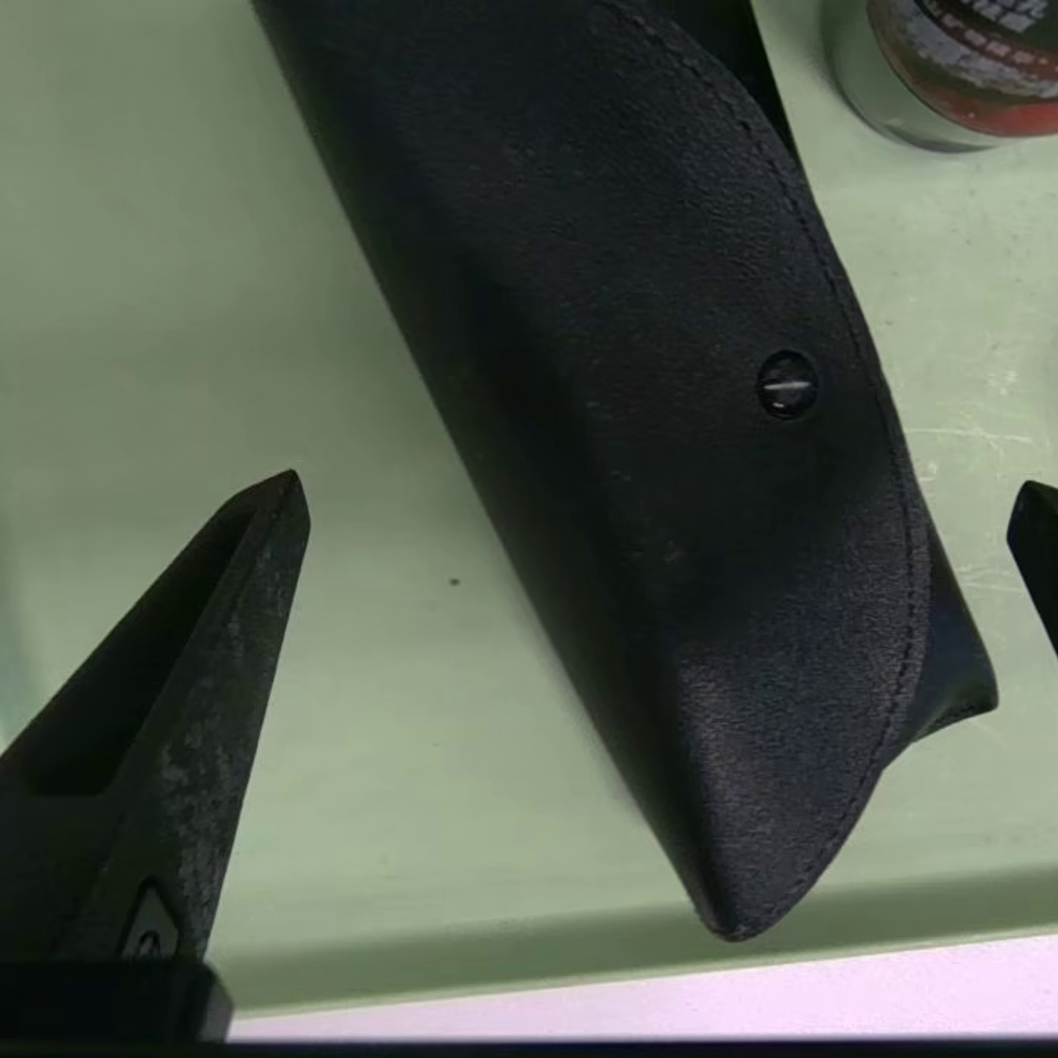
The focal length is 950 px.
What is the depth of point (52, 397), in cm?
17.1
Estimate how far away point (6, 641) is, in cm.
18.3
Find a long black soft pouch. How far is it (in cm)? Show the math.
Pixel: (657, 443)
Endpoints: (472, 482), (858, 307)
Size in the image = √((858 - 472)² + (482 - 307)²) = 424 px
Physical size ≈ 6.6 cm
Depth = focal length · physical size / size in the image = 950 · 6.6 / 424 = 14.8 cm
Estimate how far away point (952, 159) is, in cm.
16.7
